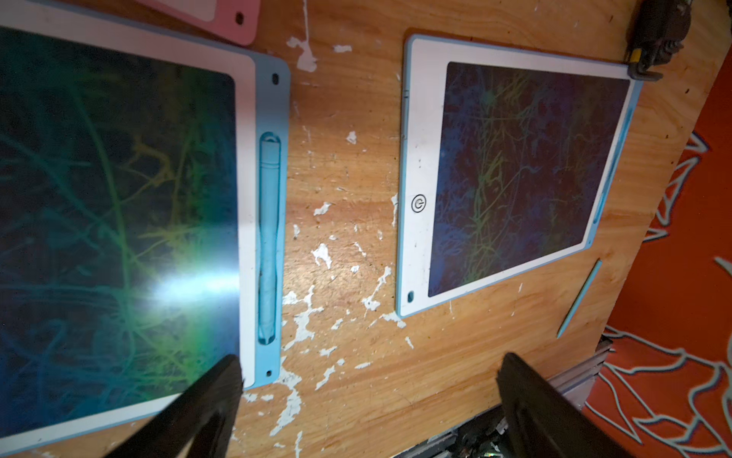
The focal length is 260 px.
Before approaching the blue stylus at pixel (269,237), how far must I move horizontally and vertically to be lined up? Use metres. Left by 0.057 m, up by 0.014 m
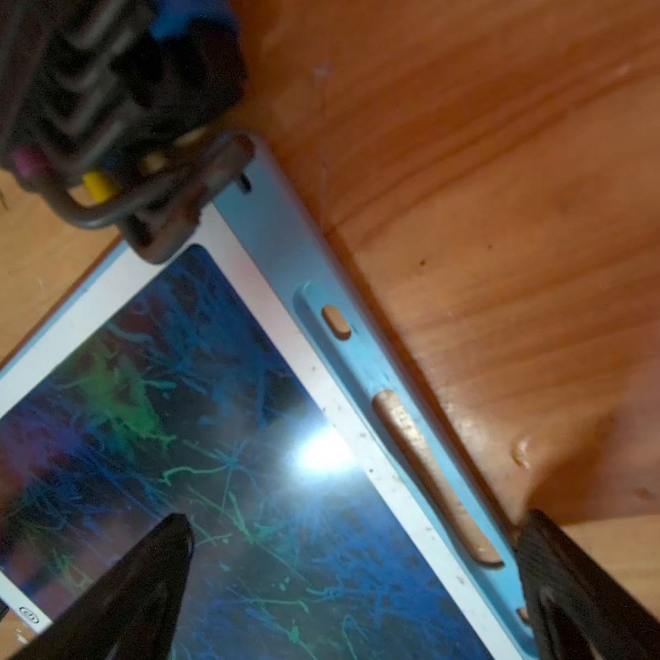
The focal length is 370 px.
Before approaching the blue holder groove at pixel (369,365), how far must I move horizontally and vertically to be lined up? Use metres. Right by 0.003 m, up by 0.039 m
